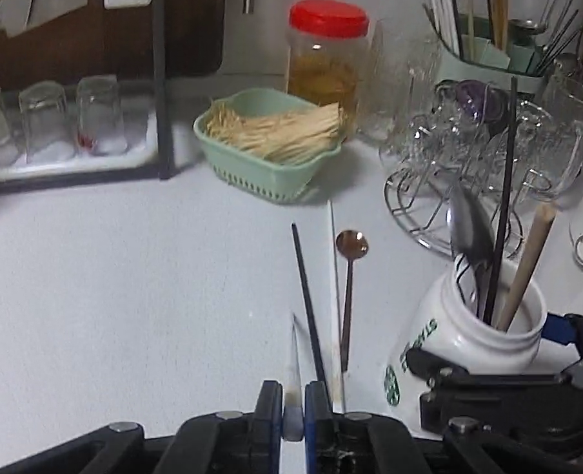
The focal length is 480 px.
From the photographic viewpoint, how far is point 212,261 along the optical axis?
0.44 metres

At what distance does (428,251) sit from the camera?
48.7 cm

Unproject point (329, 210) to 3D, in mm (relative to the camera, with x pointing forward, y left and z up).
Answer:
(510, -40, 28)

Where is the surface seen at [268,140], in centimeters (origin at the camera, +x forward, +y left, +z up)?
(48.9, 2.3, 9.9)

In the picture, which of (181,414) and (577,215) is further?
(577,215)

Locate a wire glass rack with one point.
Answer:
(431,198)

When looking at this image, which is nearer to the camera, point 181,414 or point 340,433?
point 340,433

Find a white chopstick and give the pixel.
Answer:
(293, 372)

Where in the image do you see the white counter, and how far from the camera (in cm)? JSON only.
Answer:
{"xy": [69, 314], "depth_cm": 37.4}

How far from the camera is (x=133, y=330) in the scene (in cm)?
37.4

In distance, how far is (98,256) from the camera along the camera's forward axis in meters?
0.43

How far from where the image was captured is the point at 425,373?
284 mm

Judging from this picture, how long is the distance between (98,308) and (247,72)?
386mm

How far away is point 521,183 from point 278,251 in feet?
0.93

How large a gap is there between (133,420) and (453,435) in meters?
0.29

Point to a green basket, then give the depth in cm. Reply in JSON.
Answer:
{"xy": [269, 146], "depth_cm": 48.7}

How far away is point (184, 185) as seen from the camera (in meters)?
0.51

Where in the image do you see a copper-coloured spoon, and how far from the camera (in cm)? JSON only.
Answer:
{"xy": [350, 288], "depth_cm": 43.3}

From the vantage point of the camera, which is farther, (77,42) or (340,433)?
(77,42)

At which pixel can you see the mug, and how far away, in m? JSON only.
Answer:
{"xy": [473, 340], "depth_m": 0.265}

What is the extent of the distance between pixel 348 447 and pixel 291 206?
41.5 cm

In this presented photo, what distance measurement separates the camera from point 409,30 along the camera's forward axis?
21.73 inches

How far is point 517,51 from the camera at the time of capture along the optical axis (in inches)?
22.92
